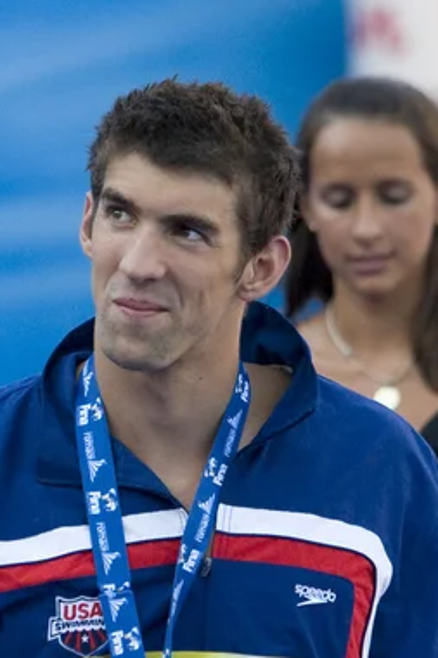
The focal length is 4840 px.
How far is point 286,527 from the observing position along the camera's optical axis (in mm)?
6263

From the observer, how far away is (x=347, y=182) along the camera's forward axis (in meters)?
8.62

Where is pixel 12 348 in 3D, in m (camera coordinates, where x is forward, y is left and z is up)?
(9.36, 0.40, -0.04)

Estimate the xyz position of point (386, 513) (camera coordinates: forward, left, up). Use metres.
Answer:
(6.49, -0.23, -0.25)

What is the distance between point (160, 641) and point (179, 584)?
9 centimetres

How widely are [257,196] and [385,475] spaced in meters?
0.44

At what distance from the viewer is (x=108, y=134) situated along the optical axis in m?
6.33

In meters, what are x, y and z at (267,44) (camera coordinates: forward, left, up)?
(9.75, -0.10, 0.57)

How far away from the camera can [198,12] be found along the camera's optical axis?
9.61m

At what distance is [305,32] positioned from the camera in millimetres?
9856

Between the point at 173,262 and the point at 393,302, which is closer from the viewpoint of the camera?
the point at 173,262

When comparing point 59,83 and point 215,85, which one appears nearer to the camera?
point 215,85

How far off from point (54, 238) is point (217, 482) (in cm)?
325

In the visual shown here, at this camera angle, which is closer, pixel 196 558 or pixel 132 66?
pixel 196 558

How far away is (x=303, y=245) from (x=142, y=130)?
2.66 meters

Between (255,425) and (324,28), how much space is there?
3549mm

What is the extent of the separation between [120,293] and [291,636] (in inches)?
19.8

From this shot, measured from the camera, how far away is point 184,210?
6155 mm

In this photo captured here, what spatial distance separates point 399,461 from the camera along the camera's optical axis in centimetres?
659

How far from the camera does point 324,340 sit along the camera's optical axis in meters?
8.70

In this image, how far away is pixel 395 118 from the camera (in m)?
8.76
